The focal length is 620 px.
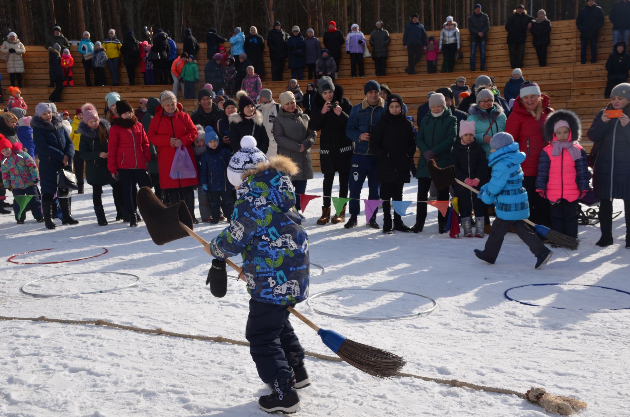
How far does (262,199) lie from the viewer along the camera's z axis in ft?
11.7

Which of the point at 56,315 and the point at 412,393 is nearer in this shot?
the point at 412,393

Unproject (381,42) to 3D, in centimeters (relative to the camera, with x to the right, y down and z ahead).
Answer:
(222, -559, 2084)

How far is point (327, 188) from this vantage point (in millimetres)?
9648

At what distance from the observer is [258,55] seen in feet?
69.1

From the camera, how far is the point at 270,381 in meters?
3.55

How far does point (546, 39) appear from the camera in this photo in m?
19.2

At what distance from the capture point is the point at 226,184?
9.55 metres

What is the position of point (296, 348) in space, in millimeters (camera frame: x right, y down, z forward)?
(-116, 864, 3814)

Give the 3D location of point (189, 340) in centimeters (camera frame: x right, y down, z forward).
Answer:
(-95, 100, 470)

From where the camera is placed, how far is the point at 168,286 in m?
6.27

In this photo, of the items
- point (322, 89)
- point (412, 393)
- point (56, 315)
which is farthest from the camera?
point (322, 89)

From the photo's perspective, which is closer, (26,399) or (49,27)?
(26,399)

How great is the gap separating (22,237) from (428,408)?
7655 millimetres

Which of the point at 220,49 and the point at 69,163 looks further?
the point at 220,49

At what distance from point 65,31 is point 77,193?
117 feet

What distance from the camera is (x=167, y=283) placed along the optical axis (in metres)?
6.38

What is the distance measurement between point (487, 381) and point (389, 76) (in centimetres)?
1820

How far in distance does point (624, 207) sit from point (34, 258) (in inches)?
289

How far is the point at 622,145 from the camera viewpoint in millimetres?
7336

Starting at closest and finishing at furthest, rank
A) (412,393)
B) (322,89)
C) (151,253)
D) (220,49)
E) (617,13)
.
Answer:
(412,393) → (151,253) → (322,89) → (617,13) → (220,49)

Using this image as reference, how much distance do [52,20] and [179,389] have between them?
35886mm

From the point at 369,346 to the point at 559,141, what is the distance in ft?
15.8
